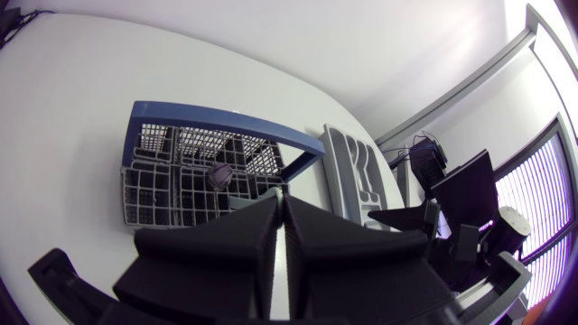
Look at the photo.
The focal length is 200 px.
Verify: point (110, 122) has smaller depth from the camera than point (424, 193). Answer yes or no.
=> Yes.
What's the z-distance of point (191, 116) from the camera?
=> About 6 inches.
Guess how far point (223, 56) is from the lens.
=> About 22 inches.
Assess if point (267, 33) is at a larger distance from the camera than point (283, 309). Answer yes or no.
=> Yes.
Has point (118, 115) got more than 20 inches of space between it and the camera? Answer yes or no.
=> No.
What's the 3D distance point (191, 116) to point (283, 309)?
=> About 15 inches.
